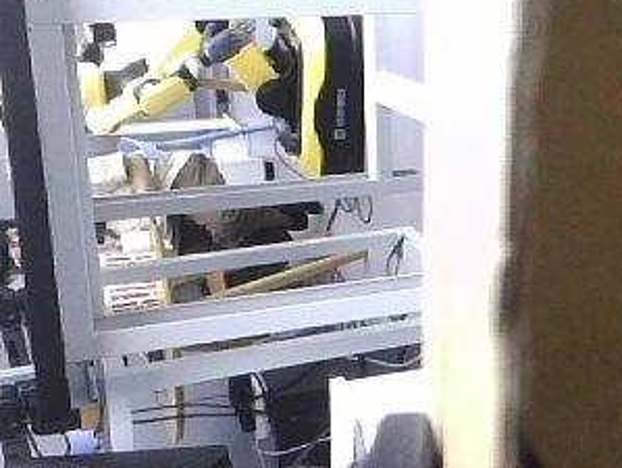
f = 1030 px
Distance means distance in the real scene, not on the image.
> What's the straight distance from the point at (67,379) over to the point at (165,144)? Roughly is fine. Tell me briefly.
Just about 1.4 m.
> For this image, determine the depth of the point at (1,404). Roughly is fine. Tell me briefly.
Somewhere near 1.9 m.
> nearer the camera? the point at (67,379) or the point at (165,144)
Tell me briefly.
The point at (67,379), by the look of it.
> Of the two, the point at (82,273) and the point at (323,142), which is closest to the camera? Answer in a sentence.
It looks like the point at (82,273) is nearer.
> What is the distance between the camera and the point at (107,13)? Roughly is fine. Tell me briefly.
1.4 m.
